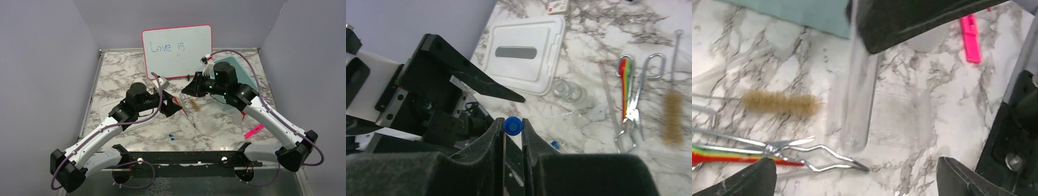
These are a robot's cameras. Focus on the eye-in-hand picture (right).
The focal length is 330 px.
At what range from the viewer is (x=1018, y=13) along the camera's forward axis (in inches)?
25.89

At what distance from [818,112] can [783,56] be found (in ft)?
0.304

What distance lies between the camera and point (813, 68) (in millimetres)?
453

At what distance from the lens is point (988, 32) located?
601mm

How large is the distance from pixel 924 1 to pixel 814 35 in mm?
385

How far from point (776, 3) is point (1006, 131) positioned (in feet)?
1.249

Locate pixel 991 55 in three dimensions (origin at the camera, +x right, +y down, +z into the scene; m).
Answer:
(0.225, -0.075, 0.576)

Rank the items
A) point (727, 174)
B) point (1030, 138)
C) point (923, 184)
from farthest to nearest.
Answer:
1. point (1030, 138)
2. point (923, 184)
3. point (727, 174)

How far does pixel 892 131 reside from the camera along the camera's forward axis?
0.443 meters

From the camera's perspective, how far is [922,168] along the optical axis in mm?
429

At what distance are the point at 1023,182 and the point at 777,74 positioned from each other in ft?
1.245

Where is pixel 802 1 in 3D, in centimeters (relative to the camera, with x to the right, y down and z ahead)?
(-8.0, -12.3, 42.8)

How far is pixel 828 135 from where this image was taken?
0.413 metres

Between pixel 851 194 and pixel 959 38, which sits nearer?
pixel 851 194

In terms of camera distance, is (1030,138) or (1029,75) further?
(1029,75)

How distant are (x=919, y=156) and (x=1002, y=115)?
168 mm

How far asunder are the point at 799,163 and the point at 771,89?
0.105 metres

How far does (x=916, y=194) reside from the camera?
0.408 meters

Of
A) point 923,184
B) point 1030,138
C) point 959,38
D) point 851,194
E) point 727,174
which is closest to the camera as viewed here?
point 727,174

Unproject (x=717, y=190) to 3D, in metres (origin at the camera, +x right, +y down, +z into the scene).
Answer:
(-0.046, 0.029, 0.100)

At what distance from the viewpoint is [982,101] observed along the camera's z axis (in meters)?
0.517

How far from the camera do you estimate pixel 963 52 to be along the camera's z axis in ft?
1.827
